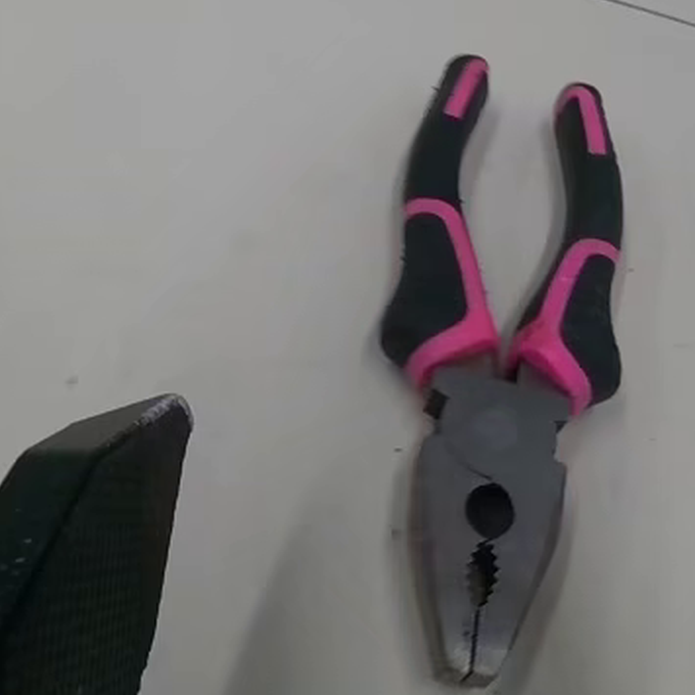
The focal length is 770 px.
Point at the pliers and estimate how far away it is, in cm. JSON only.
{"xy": [490, 476], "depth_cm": 13.8}
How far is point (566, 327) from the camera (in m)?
0.154
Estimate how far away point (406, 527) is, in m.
0.142
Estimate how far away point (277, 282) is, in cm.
17.1
